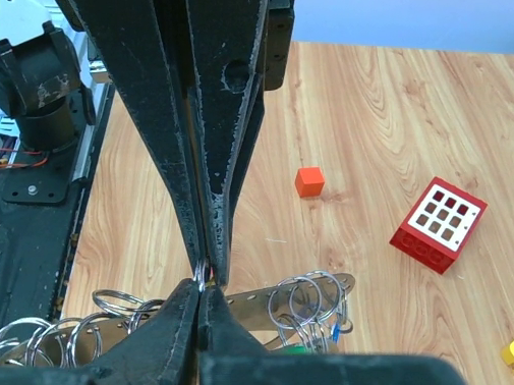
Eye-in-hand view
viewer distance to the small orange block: 0.499 metres
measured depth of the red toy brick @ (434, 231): 0.455 metres
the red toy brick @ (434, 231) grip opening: 0.064 metres
